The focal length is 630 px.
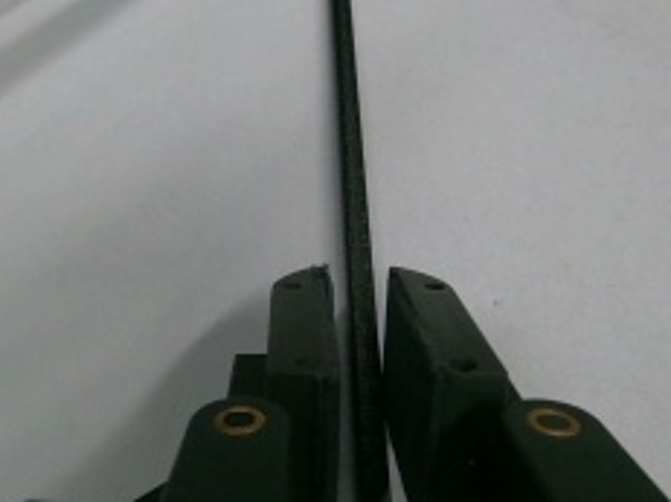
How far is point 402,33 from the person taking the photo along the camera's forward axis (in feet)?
0.48

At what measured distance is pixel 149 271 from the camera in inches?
4.62

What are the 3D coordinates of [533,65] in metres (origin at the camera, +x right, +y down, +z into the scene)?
(0.044, -0.042, 0.146)

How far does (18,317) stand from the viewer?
111 millimetres

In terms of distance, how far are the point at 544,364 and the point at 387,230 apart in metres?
0.04

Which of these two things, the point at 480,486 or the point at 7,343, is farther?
the point at 7,343

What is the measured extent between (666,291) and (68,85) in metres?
0.13

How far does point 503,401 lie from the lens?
73 millimetres

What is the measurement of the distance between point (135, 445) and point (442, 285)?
58mm

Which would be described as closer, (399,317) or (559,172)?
(399,317)

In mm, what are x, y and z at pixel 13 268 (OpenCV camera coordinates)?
(-61, 3, 115)

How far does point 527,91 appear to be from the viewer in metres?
0.14

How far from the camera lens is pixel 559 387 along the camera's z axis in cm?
11.6

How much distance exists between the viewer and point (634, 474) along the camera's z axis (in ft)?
0.20

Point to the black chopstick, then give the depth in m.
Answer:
(355, 224), 0.124 m

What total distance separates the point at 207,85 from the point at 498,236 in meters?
0.07

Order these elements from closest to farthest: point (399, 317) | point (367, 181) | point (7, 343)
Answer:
point (399, 317)
point (7, 343)
point (367, 181)

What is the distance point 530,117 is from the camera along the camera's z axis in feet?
0.46
